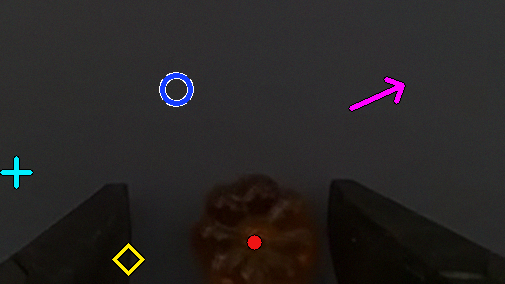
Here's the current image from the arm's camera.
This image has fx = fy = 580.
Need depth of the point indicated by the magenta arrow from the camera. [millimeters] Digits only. 120
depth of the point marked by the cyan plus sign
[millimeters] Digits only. 109
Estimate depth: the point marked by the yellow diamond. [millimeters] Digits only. 103
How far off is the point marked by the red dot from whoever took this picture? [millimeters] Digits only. 104
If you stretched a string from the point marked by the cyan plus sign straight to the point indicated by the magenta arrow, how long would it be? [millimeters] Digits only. 78
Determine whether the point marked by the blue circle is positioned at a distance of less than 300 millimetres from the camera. yes
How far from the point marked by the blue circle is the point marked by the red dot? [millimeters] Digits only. 34
